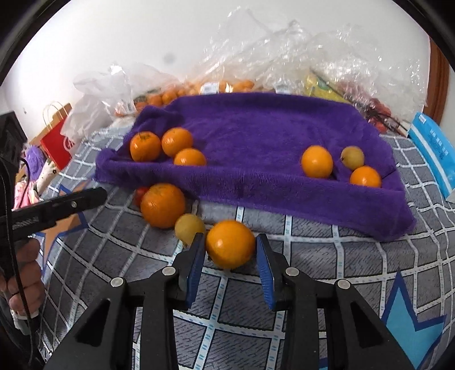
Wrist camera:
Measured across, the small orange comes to 3 cm.
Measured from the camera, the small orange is 10 cm away.
